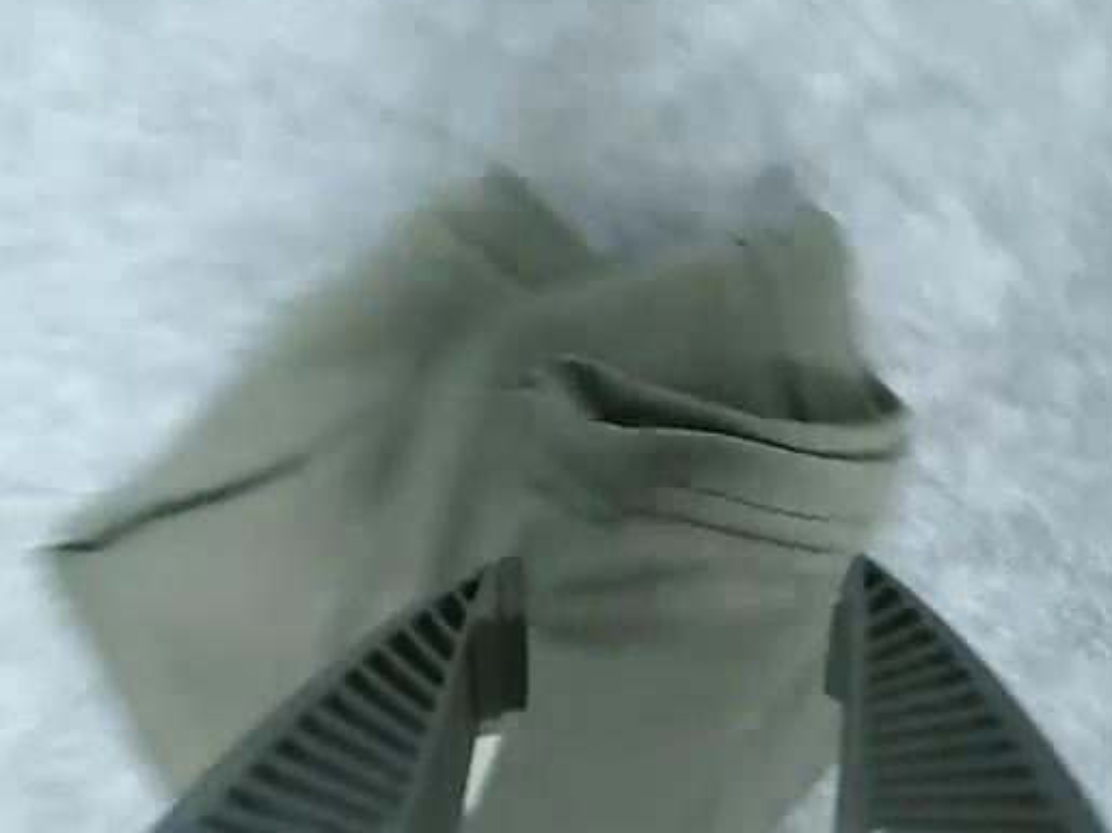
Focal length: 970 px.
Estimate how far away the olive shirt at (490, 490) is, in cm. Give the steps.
Actual span ≈ 15.4 cm
Endpoints: (309, 300), (790, 805)
Span in the image = √((790 - 309)² + (805 - 300)²) = 697 px
Depth = focal length × actual span / span in the image = 970 × 15.4 / 697 = 21.4 cm
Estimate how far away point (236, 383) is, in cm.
22.9
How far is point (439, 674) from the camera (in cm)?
10.8
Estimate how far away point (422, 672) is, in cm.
10.9
